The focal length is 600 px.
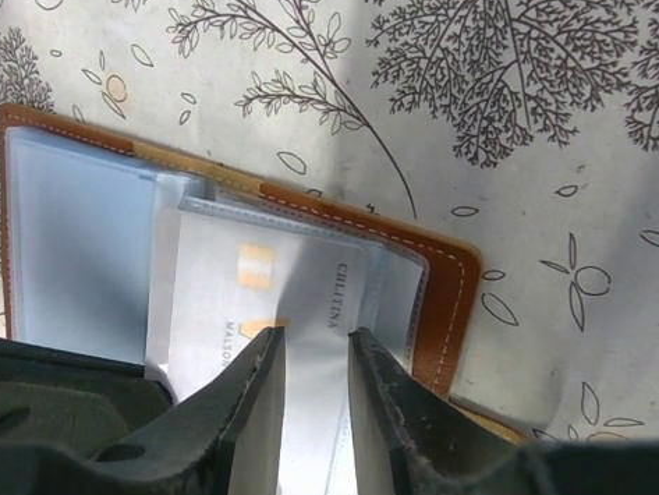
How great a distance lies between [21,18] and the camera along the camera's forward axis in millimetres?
176

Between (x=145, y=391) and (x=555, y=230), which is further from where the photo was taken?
(x=145, y=391)

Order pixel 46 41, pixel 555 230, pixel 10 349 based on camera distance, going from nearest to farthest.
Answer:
1. pixel 555 230
2. pixel 10 349
3. pixel 46 41

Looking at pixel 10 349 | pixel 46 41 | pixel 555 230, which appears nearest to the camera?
pixel 555 230

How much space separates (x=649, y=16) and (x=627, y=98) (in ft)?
0.045

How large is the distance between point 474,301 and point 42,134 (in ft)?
0.458

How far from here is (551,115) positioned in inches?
4.60

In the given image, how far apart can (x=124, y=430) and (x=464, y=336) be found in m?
0.092

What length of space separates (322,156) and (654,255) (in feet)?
0.241

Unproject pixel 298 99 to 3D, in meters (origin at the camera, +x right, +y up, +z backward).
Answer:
(-0.007, 0.034, -0.142)

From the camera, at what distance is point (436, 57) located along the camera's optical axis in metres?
0.123

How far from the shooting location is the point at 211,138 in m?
0.158

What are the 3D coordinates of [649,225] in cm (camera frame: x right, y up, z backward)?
(6.1, 0.4, -11.5)

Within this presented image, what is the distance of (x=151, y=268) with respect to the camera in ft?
0.563

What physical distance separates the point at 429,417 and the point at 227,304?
0.085 meters

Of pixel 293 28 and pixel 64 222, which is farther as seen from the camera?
pixel 64 222

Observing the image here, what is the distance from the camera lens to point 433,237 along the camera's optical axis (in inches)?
5.38

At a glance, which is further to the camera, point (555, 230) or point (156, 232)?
point (156, 232)

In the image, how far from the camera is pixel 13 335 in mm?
221

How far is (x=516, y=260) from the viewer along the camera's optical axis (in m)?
0.130

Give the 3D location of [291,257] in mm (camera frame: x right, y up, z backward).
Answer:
(-9, -2, -150)

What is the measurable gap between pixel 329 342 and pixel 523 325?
4.8 centimetres

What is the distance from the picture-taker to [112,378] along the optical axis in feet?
0.516
